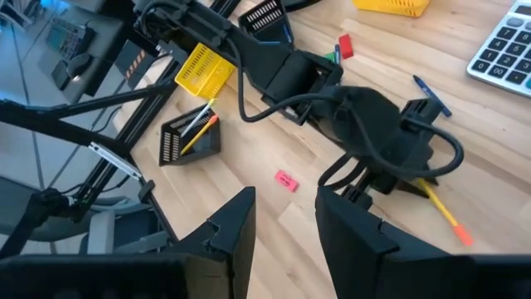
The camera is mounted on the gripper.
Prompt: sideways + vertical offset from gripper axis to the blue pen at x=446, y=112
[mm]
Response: The sideways and vertical offset from the gripper's axis to the blue pen at x=446, y=112 is 260 millimeters right and 30 millimeters down.

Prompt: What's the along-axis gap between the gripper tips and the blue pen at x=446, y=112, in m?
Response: Around 0.295 meters forward.

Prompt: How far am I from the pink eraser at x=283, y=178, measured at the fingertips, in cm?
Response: Around 39.5 centimeters, I'd say.

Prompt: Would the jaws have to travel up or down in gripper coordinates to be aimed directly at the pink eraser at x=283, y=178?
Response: In the tool frame, the vertical direction toward the pink eraser at x=283, y=178 is down.

